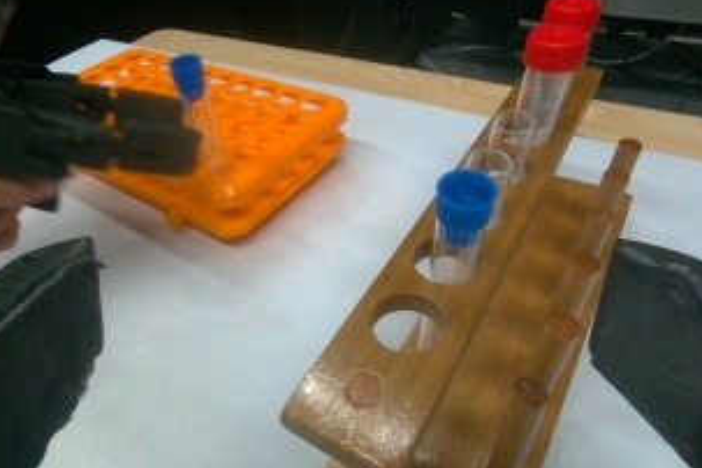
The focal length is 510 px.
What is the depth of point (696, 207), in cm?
29.3
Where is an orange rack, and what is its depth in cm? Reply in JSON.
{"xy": [281, 140], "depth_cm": 31.2}
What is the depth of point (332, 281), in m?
0.28
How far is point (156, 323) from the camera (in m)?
0.28
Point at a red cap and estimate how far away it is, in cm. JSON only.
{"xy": [554, 52], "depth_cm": 18.2}
